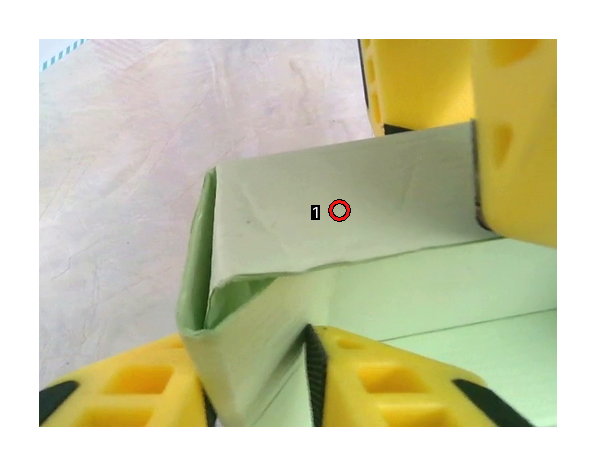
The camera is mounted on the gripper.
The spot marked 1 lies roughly 43mm from the fingertips.
